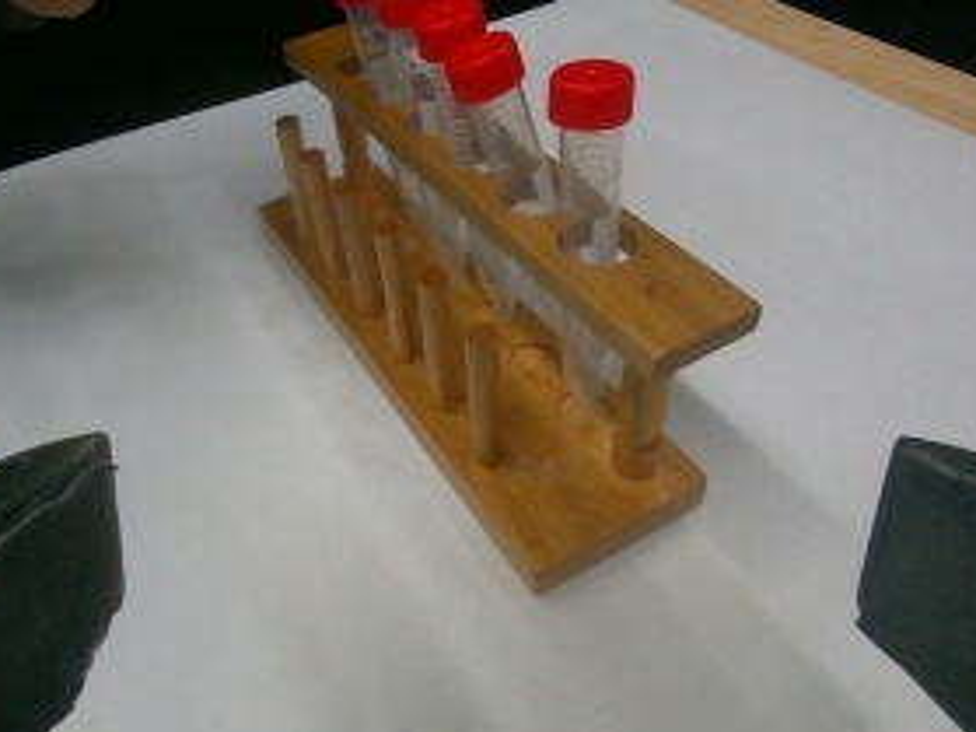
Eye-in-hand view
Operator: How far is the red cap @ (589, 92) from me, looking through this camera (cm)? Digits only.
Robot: 18.2
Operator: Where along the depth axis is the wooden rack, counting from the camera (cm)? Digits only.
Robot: 24.7
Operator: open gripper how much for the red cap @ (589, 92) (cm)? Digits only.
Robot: 2.0
